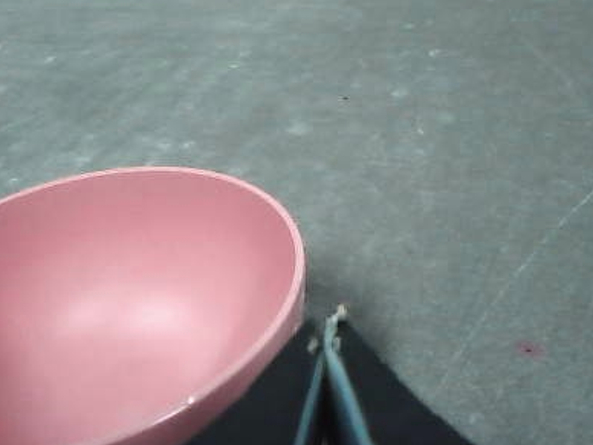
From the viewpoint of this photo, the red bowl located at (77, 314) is 30.8 cm away.
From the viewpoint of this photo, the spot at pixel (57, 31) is 70.9 cm away.
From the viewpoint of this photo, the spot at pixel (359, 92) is 52.3 cm away.
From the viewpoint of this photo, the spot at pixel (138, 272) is 31.4 cm away.
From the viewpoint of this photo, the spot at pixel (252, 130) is 48.5 cm away.
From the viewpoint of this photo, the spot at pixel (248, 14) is 70.5 cm away.
